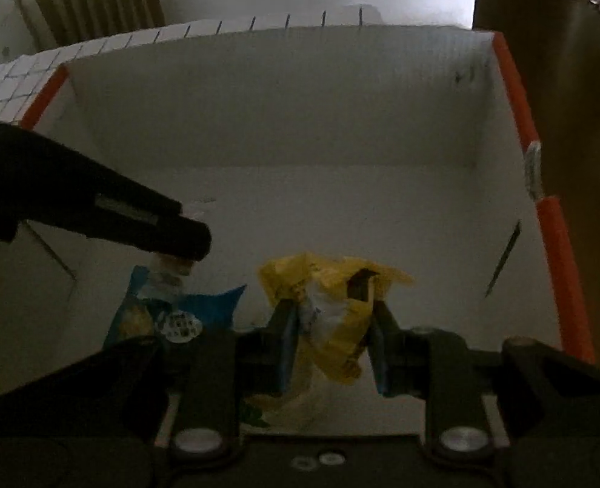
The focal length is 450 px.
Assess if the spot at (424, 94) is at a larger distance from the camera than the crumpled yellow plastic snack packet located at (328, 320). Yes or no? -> Yes.
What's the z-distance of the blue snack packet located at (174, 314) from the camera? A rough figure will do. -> Approx. 22 cm.
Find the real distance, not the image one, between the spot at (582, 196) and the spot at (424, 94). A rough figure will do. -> Approx. 117 cm.
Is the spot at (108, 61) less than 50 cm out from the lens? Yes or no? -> Yes.
